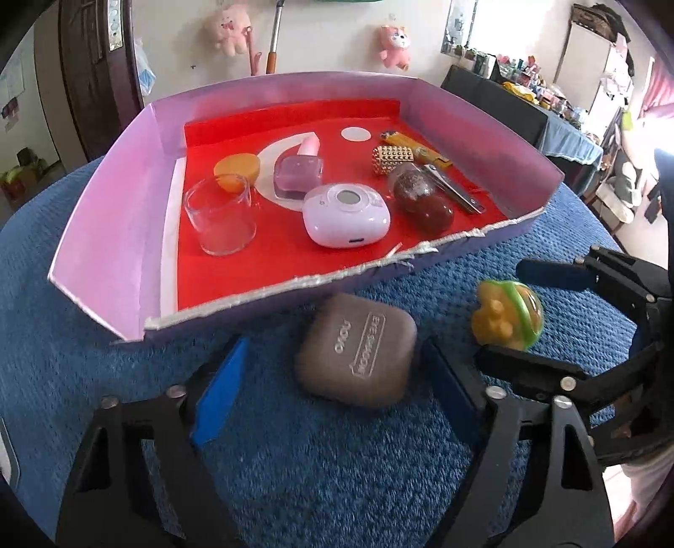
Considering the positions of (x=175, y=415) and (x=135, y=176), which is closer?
(x=175, y=415)

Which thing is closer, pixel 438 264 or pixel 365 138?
pixel 438 264

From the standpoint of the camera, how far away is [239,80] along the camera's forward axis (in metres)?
0.190

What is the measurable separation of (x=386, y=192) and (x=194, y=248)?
142mm

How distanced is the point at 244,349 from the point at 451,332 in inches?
4.06

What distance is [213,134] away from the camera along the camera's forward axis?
216 mm

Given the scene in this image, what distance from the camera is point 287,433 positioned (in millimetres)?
91

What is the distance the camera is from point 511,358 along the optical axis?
0.084 m

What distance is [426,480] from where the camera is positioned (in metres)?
0.080

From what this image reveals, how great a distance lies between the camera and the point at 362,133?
9.80 inches

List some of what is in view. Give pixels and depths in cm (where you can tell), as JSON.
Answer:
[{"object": "brown rounded-square eyeshadow case", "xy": [358, 350], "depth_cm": 10.0}, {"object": "shallow lilac cardboard tray", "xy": [101, 236]}]

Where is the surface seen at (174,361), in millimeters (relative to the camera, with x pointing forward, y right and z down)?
(103, -78, 45)

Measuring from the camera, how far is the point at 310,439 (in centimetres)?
9.1

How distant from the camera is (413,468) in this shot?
0.084 m

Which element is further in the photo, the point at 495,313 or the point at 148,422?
the point at 495,313

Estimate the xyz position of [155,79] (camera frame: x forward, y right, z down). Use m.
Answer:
(0.449, -0.507, -0.534)

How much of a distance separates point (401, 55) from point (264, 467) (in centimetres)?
133.3

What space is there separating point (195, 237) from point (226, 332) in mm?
70
